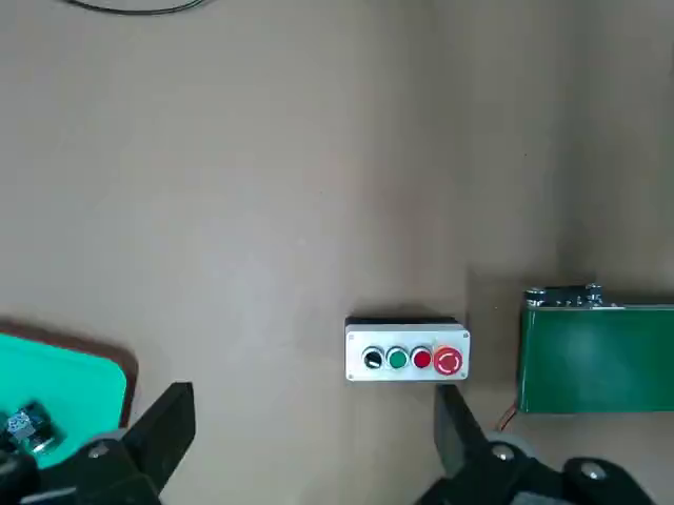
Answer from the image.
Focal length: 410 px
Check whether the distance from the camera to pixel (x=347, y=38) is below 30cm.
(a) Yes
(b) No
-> b
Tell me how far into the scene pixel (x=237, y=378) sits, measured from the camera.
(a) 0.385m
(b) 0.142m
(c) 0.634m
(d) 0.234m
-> c
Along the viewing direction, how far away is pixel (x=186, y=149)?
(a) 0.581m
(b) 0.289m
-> a
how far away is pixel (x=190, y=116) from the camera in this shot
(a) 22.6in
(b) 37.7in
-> a
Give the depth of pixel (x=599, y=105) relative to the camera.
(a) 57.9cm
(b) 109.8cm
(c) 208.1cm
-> a
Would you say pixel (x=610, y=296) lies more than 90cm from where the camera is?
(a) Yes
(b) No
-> b
